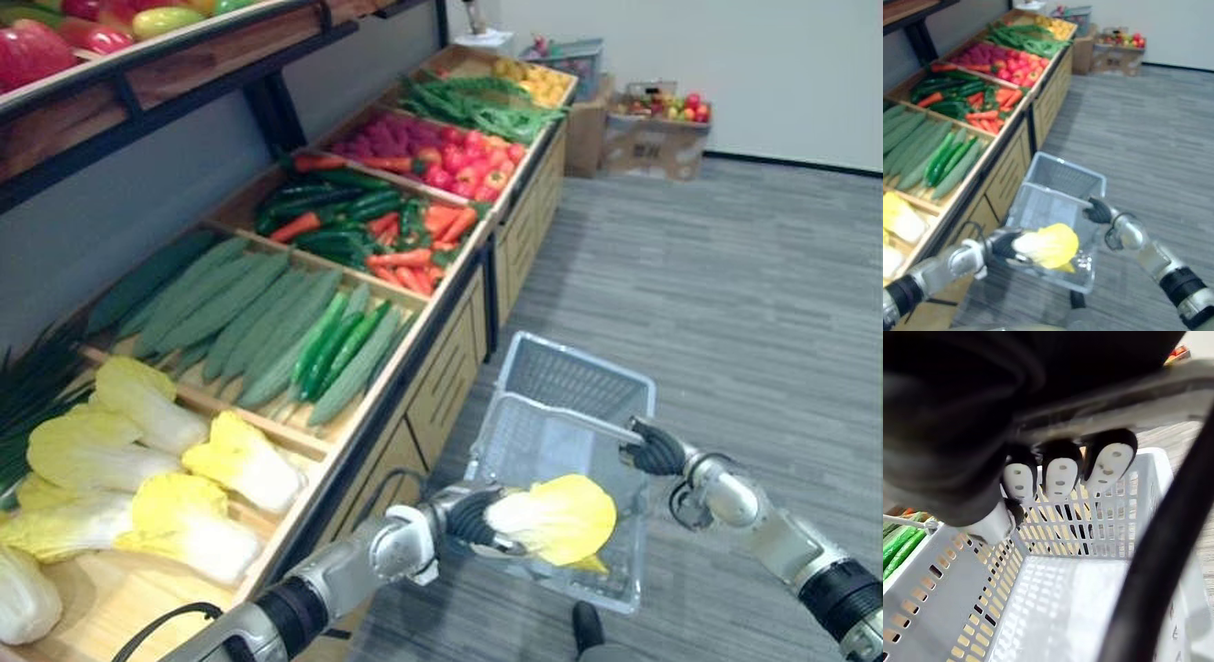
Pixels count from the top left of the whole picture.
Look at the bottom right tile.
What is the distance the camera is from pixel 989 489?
0.08 meters

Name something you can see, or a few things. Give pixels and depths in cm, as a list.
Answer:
- handle [1137, 390]: 6.4 cm

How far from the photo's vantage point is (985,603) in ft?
0.96

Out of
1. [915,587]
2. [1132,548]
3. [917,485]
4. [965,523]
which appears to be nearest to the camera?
[917,485]

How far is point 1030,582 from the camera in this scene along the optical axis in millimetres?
336

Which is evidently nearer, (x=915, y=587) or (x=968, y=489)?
(x=968, y=489)

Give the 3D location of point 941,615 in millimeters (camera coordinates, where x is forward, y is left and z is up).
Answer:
(224, 125, -140)

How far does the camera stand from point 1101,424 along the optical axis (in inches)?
2.79

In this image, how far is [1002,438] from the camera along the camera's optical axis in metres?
0.07

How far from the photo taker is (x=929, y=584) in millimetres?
216

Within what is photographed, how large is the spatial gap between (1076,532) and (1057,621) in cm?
12.5

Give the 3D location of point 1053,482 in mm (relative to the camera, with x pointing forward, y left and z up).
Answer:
(93, -2, 6)

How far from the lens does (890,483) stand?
0.06m

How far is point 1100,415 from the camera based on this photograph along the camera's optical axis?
69 mm

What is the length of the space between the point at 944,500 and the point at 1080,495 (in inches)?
8.58

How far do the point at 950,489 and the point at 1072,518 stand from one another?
0.860 feet

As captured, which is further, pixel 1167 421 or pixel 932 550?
pixel 932 550

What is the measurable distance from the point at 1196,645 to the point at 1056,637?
0.711 feet
